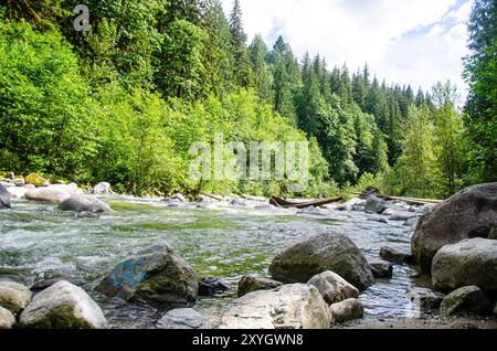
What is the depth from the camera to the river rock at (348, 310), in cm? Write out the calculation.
Edges: (331, 314), (363, 306)
Physical size across the view ≈ 30.9 cm
Apparent size = √((363 − 331)² + (314 − 306)²) = 33 px
Focal length ≈ 360 px
Depth = focal length × physical size ÷ apparent size = 360 × 30.9 ÷ 33 = 337.1 cm
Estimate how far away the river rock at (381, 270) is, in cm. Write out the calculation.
Edges: (369, 268), (393, 268)
Physical size across the view ≈ 32.6 cm
Apparent size = 393 − 369 = 24 px
Depth = focal length × physical size ÷ apparent size = 360 × 32.6 ÷ 24 = 489.0 cm
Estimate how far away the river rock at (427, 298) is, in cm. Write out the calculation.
Edges: (406, 296), (443, 296)
Physical size across the view ≈ 38.7 cm
Apparent size = 443 − 406 = 37 px
Depth = focal length × physical size ÷ apparent size = 360 × 38.7 ÷ 37 = 376.5 cm
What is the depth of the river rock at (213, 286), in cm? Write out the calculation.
Edges: (198, 287), (227, 287)
Physical size across the view ≈ 33.9 cm
Apparent size = 227 − 198 = 29 px
Depth = focal length × physical size ÷ apparent size = 360 × 33.9 ÷ 29 = 420.8 cm
